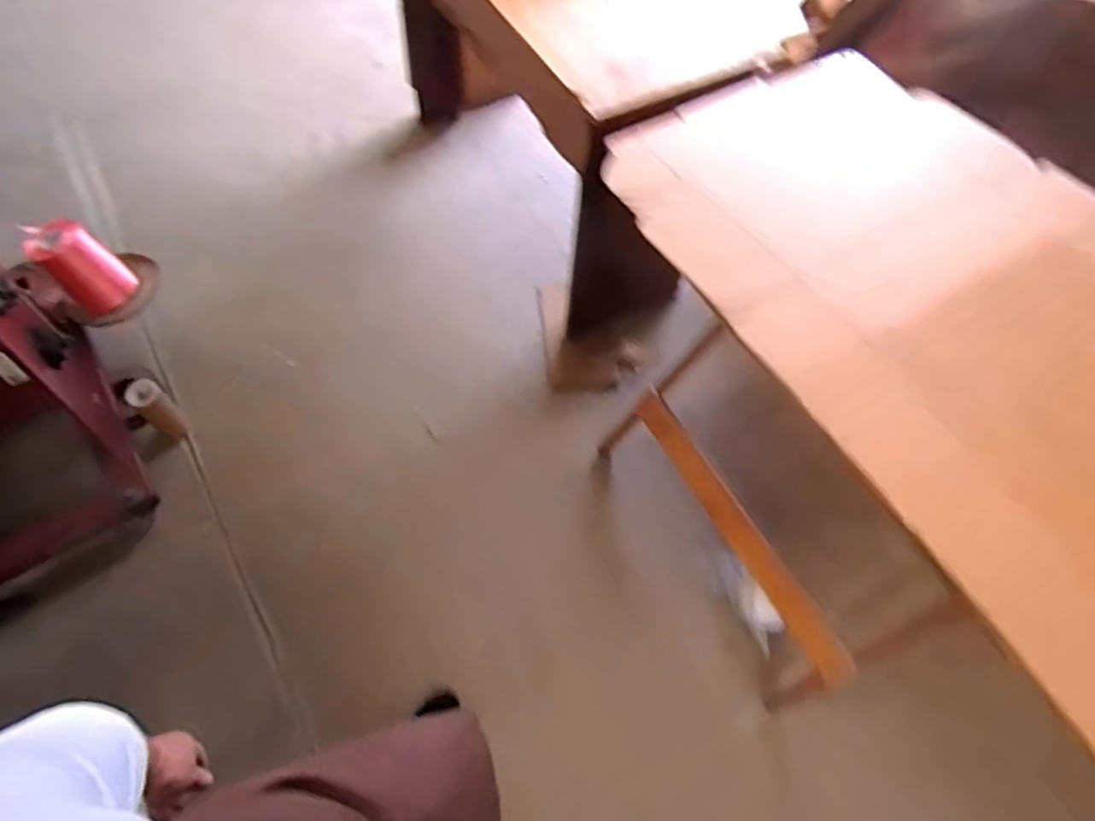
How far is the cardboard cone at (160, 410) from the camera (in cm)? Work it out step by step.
Edges: (130, 382), (186, 438)
Actual span ~ 19.0 cm
Apparent span = sqrt((186 - 130)**2 + (438 - 382)**2) = 79 px
Focal length ~ 660 px
Distance = focal length * actual span / apparent span = 660 * 19.0 / 79 = 158.7 cm
